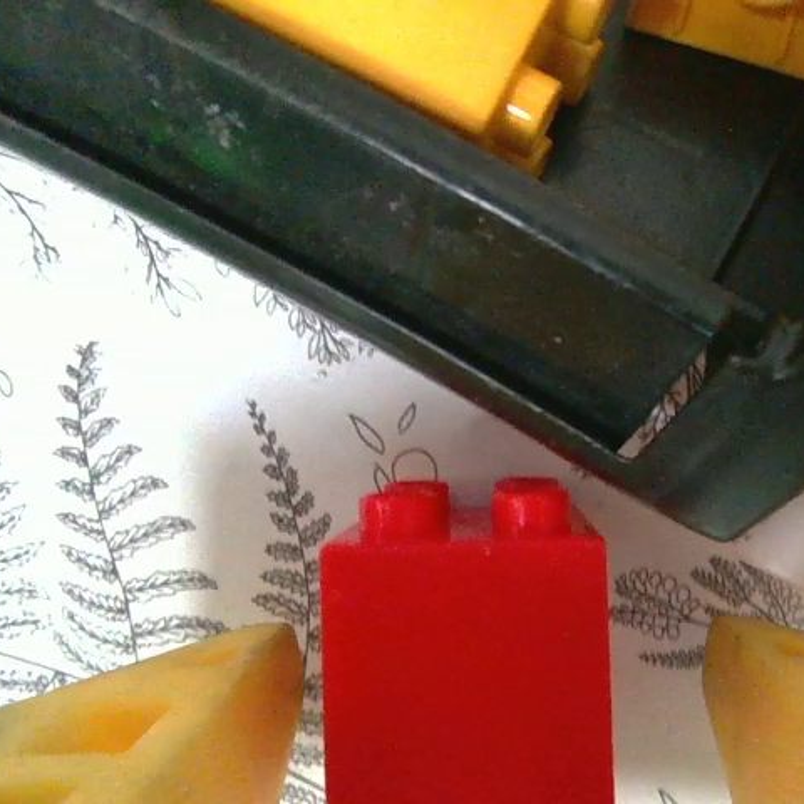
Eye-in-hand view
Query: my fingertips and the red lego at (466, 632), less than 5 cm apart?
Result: Yep.
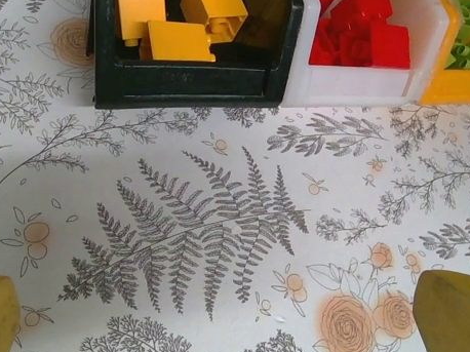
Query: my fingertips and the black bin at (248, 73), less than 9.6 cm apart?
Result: Nope.
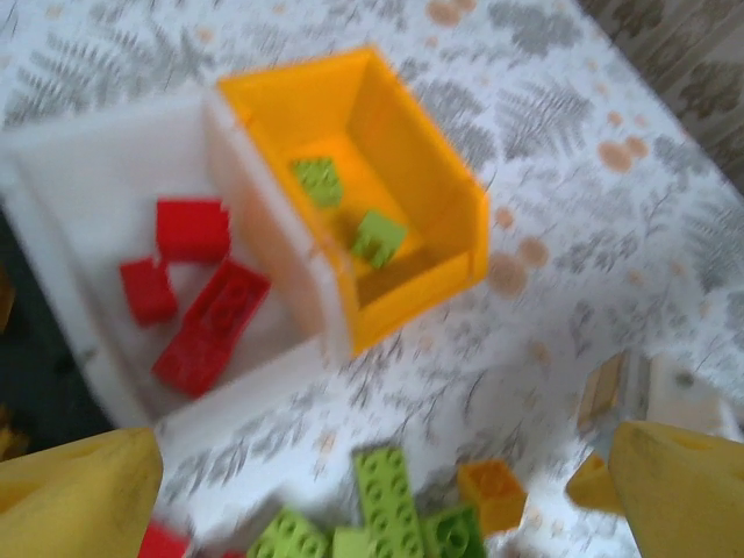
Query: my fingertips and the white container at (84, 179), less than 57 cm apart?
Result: Yep.
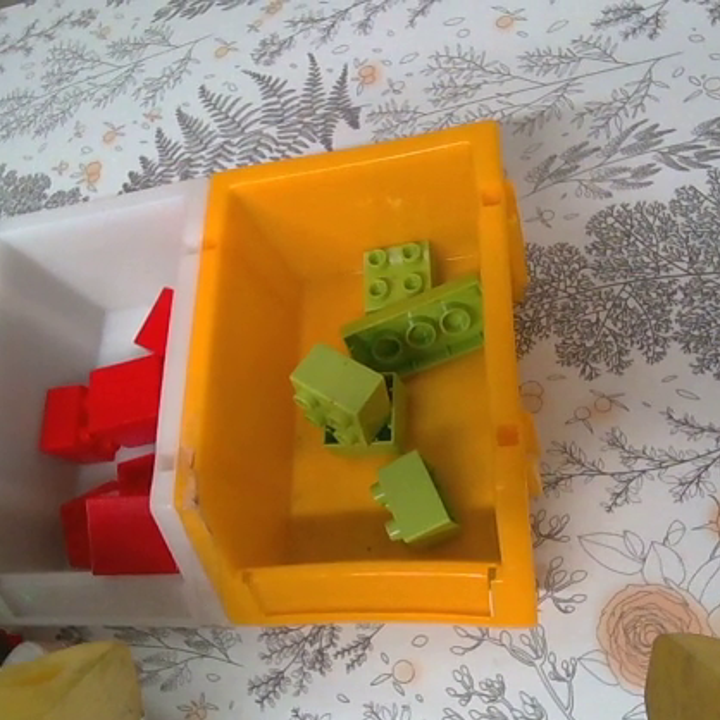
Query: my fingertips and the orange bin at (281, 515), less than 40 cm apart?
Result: Yep.
